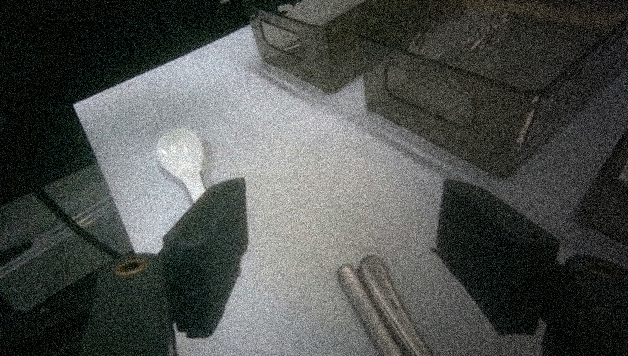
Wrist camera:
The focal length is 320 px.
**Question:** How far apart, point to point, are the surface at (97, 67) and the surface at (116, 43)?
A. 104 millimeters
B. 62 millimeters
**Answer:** A.

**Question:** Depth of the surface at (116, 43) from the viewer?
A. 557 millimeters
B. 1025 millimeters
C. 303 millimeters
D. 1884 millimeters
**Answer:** B.

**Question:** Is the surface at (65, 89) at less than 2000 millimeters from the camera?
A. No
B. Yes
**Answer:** B.

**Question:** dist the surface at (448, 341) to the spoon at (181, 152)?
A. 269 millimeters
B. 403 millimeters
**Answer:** A.

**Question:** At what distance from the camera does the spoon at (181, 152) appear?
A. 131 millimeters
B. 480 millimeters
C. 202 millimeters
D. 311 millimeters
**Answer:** D.

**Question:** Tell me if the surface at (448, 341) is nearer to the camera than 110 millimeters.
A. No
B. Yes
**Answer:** A.

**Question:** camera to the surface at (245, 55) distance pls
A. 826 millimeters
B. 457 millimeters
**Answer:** B.

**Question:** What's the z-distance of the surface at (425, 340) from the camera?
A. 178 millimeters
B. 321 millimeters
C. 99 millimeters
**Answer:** A.

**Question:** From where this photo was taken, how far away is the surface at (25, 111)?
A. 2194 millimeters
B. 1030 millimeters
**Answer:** B.

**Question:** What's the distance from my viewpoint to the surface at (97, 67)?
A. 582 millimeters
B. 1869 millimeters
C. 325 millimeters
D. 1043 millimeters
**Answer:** D.

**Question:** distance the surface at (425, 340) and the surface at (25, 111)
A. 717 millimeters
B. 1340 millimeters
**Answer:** B.

